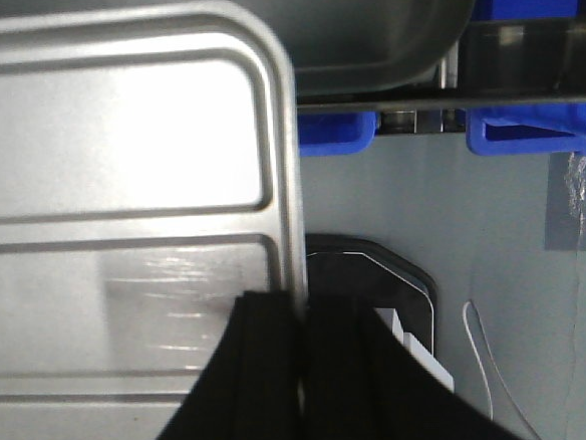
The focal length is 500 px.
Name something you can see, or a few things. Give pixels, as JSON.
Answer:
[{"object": "thin white cable", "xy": [495, 373]}]

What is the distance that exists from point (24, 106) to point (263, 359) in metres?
0.081

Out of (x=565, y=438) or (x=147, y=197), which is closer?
(x=147, y=197)

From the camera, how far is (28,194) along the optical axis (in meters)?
0.124

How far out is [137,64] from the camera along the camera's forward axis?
4.37 inches

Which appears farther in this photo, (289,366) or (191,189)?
(191,189)

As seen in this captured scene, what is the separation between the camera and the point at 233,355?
0.309ft

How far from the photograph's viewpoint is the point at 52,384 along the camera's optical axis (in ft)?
0.478

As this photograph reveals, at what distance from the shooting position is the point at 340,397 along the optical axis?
8.5cm

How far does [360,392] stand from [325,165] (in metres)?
0.910

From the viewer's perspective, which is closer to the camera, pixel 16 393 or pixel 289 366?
pixel 289 366

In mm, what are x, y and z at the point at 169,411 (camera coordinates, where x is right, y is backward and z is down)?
(-36, -147, 55)

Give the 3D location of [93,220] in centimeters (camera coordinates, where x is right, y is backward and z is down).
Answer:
(-5.0, -12.5, 0.0)

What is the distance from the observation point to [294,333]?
10.4 centimetres

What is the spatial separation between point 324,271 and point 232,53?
80.9 centimetres

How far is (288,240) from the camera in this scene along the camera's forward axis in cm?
12.4

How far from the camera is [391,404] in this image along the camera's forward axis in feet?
0.258

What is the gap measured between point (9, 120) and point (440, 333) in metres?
0.953
